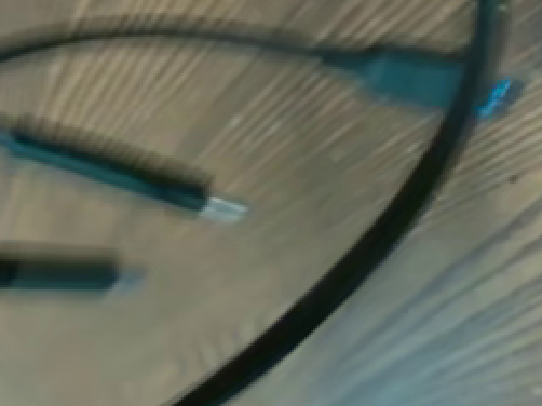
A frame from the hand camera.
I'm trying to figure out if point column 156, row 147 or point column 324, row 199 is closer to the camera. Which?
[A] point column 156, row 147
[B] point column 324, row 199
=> [B]
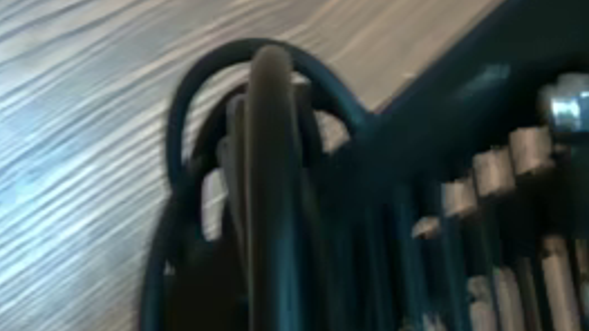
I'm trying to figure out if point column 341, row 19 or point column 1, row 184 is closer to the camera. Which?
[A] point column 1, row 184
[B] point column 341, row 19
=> [A]
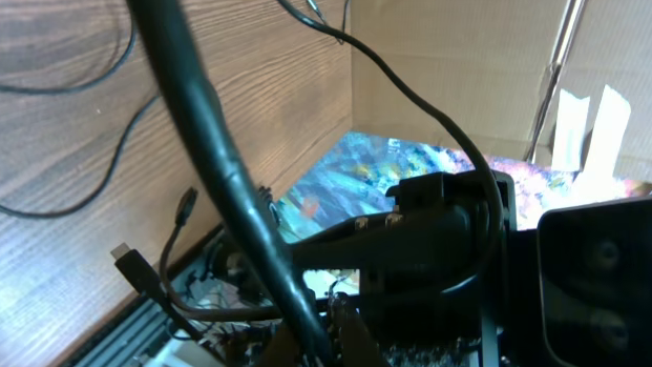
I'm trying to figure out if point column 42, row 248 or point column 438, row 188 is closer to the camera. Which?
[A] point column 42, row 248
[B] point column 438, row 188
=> [B]
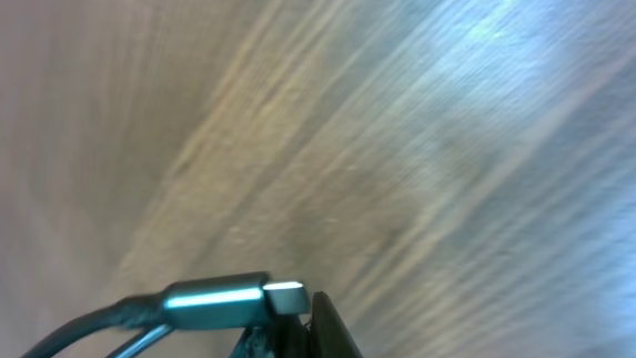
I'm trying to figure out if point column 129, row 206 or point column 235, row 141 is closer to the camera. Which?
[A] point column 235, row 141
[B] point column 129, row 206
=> [A]
